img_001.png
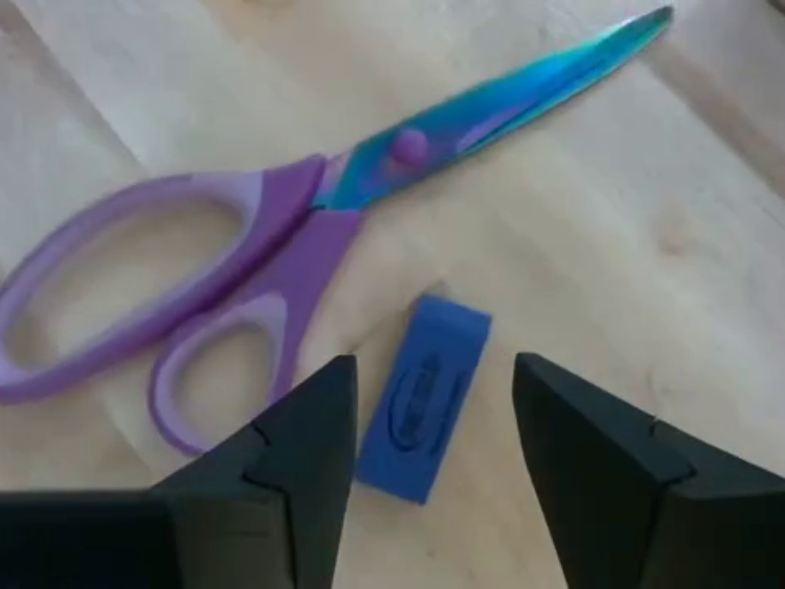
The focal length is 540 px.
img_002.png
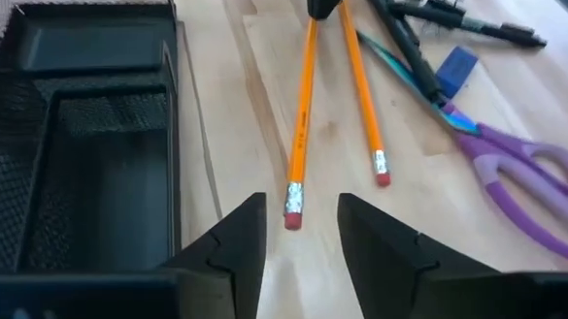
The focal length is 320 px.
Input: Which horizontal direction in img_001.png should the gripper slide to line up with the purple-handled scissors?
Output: left
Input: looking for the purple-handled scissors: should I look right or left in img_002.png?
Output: right
